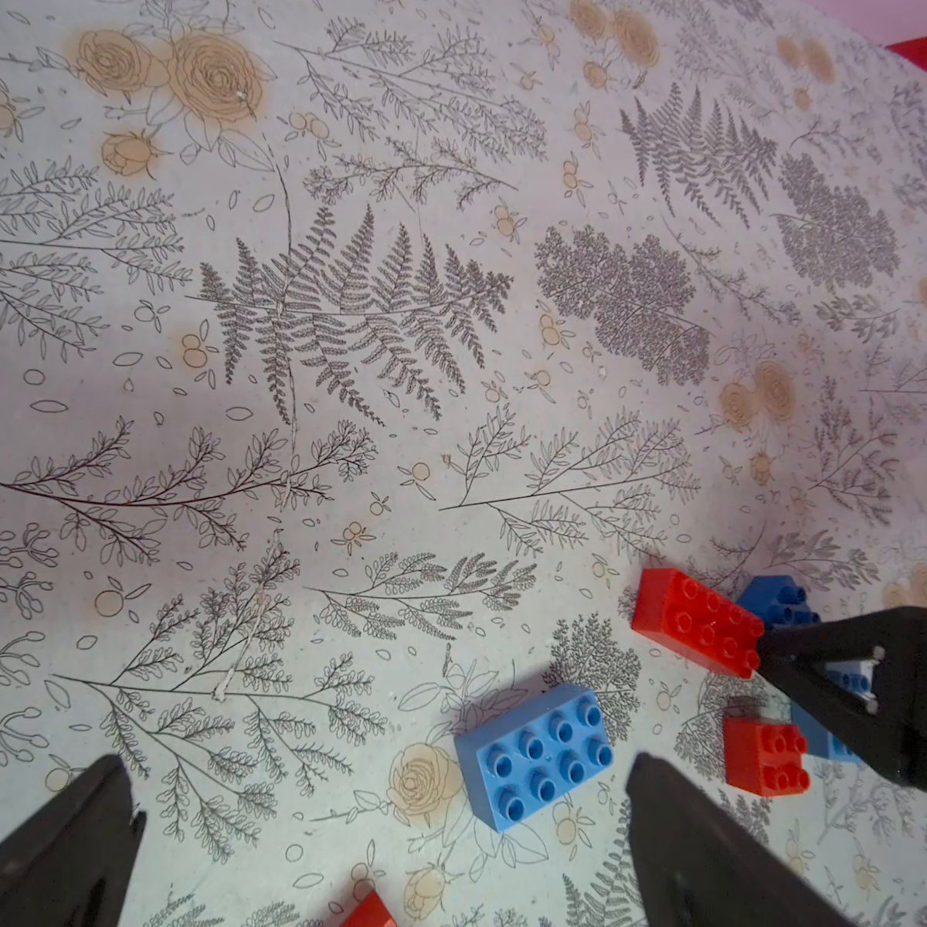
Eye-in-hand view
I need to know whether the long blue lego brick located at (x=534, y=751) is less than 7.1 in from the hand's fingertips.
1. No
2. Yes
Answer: 2.
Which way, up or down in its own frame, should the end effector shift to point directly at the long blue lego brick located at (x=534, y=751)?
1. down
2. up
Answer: 1.
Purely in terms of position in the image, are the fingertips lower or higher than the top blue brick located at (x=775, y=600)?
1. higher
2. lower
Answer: 2.
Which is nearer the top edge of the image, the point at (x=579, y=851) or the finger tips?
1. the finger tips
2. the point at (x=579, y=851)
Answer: 1.
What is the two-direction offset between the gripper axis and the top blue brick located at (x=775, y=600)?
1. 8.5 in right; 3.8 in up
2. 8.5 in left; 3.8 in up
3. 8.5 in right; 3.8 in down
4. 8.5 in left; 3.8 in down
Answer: 3.
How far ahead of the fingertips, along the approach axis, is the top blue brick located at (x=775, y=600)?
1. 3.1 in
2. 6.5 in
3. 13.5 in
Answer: 2.
